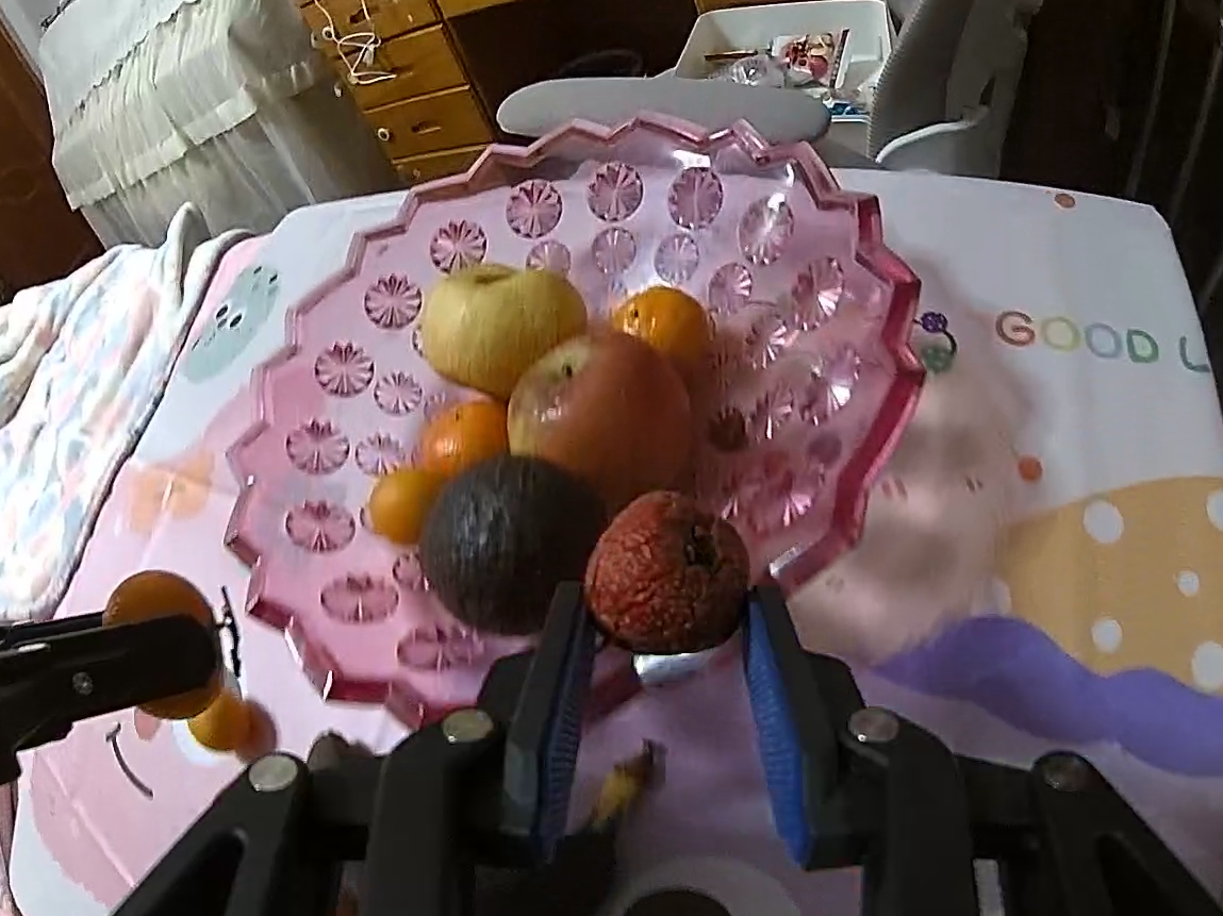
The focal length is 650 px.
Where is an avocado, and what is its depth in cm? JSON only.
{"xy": [513, 528], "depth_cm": 17.2}
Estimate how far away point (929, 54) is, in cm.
36.7
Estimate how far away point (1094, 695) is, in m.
0.174
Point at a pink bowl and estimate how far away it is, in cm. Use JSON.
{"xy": [749, 226], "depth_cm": 26.7}
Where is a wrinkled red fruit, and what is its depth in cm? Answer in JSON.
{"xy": [666, 571], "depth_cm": 11.3}
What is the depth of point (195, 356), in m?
0.415
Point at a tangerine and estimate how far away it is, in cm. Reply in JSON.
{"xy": [400, 499], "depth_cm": 22.6}
